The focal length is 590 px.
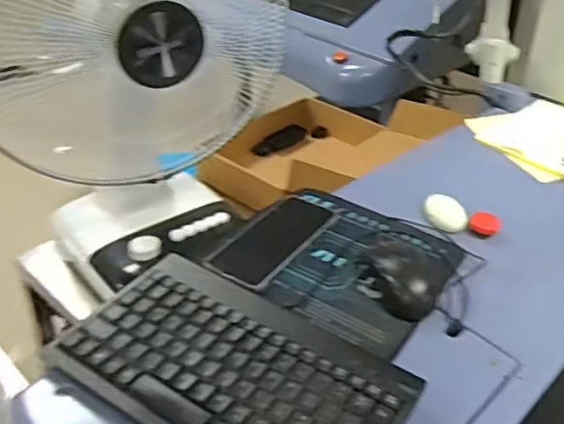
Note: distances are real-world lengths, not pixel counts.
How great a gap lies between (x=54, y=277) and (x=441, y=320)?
2.505ft

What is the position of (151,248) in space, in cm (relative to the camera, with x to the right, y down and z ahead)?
(-20.1, 4.9, 104.5)

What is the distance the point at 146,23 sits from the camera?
0.861 meters

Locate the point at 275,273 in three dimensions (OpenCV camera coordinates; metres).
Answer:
(-0.003, 0.061, 0.660)

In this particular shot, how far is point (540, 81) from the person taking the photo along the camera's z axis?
1.031 m

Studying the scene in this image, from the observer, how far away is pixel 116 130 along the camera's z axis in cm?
112.2

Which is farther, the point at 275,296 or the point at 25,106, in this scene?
the point at 25,106

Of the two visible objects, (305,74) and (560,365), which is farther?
(305,74)

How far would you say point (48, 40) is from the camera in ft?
2.982

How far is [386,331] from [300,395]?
119mm

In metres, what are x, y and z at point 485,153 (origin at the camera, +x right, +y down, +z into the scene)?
(0.319, -0.089, 0.891)

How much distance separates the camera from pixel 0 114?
3.099ft

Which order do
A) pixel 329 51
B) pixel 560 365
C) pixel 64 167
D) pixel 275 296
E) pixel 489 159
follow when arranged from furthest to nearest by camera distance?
pixel 329 51, pixel 64 167, pixel 489 159, pixel 275 296, pixel 560 365

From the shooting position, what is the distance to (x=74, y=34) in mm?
931

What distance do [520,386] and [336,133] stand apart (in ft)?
3.556

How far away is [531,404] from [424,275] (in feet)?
0.527

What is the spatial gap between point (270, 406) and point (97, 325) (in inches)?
6.87

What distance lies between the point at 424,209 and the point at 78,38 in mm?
578

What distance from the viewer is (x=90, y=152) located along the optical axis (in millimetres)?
1072

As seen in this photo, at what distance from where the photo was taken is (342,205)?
0.777 meters

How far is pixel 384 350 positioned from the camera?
57.5 centimetres

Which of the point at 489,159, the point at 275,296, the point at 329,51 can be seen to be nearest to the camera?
the point at 275,296

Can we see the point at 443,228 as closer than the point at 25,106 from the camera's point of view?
Yes
